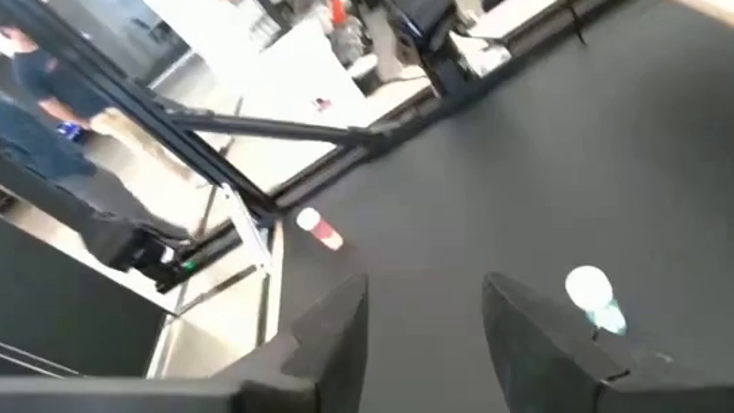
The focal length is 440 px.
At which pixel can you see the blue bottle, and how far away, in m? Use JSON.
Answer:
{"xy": [594, 300], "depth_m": 0.280}

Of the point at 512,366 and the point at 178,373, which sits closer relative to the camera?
the point at 512,366

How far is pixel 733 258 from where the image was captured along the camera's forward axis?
298mm

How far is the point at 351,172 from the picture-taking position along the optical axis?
682 millimetres

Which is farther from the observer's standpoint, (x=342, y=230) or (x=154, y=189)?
(x=154, y=189)

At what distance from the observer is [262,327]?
0.579m

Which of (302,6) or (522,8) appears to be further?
(302,6)

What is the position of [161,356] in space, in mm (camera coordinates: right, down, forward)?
(-1113, 816, 2368)

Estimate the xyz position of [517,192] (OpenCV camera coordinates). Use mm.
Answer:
(160, -15, 457)

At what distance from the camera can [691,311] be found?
29.3 centimetres

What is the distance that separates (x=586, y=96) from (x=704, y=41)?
119 millimetres

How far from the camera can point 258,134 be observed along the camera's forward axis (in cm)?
62.1

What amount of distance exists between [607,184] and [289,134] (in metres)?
0.414

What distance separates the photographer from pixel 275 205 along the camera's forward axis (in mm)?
727

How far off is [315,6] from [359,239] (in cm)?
246.7

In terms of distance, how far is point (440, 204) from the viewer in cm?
51.7

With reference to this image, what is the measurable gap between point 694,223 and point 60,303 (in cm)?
247.1

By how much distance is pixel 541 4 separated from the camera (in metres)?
0.617
